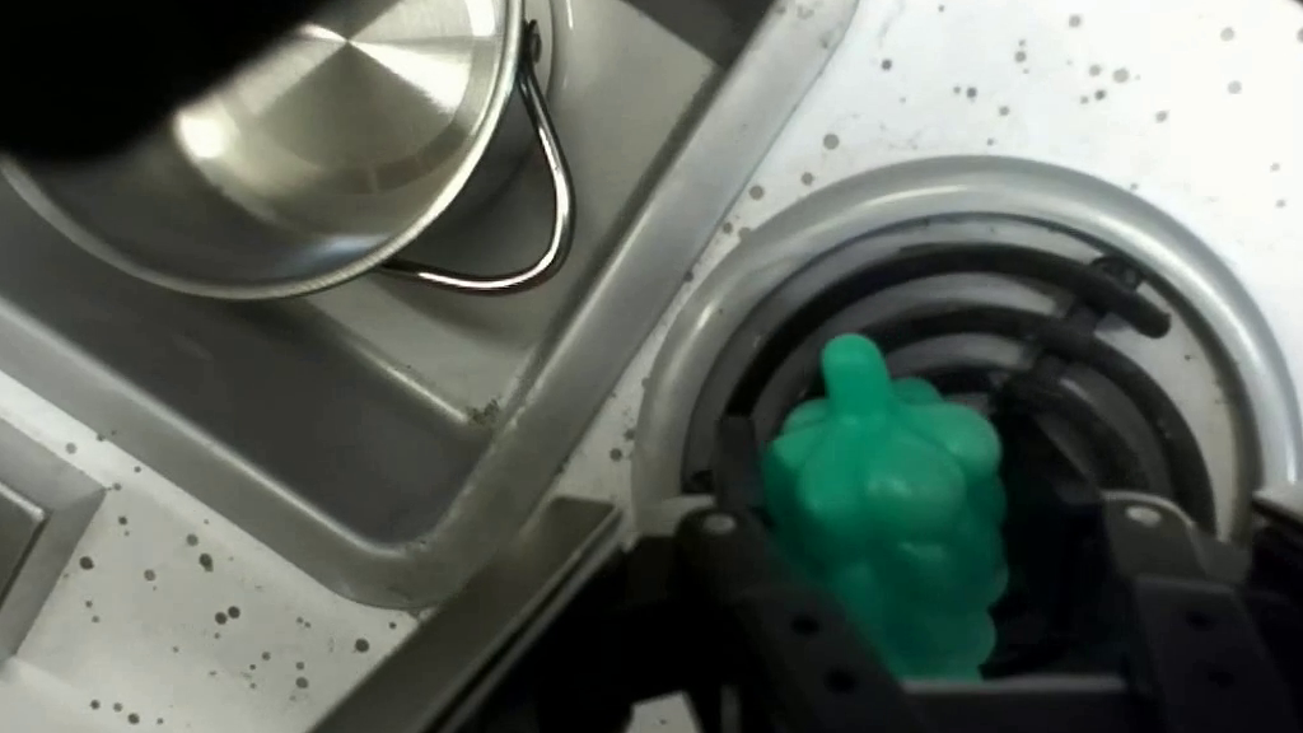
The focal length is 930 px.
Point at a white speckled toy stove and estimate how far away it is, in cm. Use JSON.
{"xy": [1064, 40], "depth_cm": 17.8}
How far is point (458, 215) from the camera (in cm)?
23.1
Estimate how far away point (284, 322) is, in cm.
24.5
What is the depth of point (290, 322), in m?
0.25
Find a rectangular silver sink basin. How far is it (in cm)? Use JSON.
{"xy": [363, 411], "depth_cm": 23.5}
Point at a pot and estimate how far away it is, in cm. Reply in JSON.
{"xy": [267, 199], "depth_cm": 24.6}
